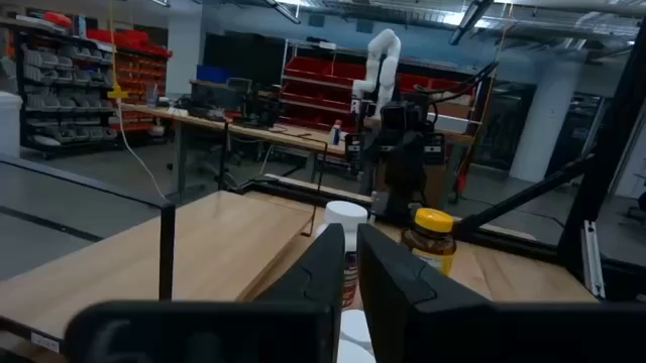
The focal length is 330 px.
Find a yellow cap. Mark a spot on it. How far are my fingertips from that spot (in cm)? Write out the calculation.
Where the fingertips would meet: at (355, 242), depth ≈ 11.0 cm
Yellow cap: at (434, 220), depth ≈ 40.7 cm
Ahead = object depth - fingertip depth = 40.7 - 11.0 = 29.7 cm
Right of the fingertips ≈ 12.6 cm
Down from the fingertips ≈ 2.5 cm
Distance = √(ahead² + right² + down²) = √(29.7² + 12.6² + 2.5²) = 32.4 cm
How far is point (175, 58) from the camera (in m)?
4.64
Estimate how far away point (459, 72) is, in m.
4.28
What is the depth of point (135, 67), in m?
4.02
